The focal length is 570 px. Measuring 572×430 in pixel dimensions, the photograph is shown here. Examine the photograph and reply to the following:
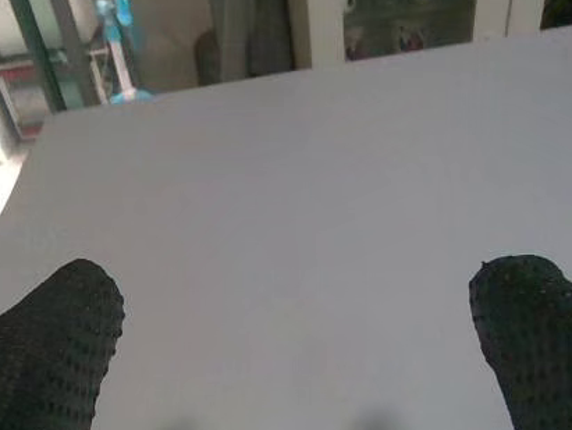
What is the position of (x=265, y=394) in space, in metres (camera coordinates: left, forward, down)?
(0.009, 0.233, 0.075)

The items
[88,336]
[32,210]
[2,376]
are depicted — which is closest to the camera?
[2,376]

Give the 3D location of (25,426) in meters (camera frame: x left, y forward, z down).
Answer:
(0.030, 0.062, 0.024)

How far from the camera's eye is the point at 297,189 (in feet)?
1.231

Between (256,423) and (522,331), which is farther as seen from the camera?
(256,423)

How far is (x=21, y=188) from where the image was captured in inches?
16.68

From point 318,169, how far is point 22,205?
21.4 cm

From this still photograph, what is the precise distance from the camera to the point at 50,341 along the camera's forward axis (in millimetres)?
72

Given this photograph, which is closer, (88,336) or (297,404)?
(88,336)

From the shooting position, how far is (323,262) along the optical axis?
0.307m

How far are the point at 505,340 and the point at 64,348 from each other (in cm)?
6.8

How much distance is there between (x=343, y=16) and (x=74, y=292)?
957mm

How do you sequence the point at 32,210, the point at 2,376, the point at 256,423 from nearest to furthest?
the point at 2,376
the point at 256,423
the point at 32,210

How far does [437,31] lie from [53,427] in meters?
1.058

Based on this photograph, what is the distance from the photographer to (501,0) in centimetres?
100.3

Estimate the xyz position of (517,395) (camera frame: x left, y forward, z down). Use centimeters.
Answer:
(-3.6, 8.9, 2.8)

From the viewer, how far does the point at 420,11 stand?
39.56 inches

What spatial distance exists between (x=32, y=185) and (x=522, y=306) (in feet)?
1.346

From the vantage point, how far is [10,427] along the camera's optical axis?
5.9 centimetres

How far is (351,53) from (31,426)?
1020 millimetres

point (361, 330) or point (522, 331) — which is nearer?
point (522, 331)

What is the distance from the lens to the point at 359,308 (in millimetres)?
272

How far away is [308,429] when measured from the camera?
21.5 centimetres
